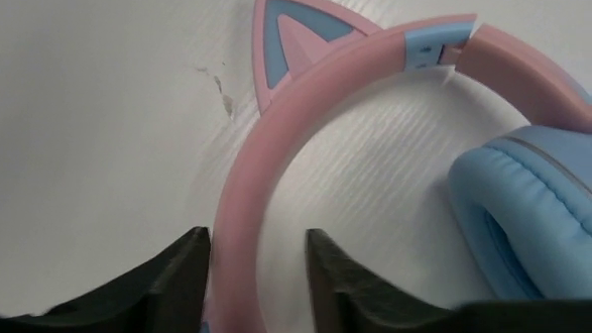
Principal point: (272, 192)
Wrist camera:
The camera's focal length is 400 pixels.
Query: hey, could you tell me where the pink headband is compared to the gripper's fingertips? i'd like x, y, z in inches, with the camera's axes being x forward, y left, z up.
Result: (-0.4, -1.0, 2.3)
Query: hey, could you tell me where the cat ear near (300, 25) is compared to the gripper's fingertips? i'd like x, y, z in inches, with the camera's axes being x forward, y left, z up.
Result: (-0.3, -0.6, 3.0)
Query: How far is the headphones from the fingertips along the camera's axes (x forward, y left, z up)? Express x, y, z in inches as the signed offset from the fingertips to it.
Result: (-1.8, -2.8, 0.7)
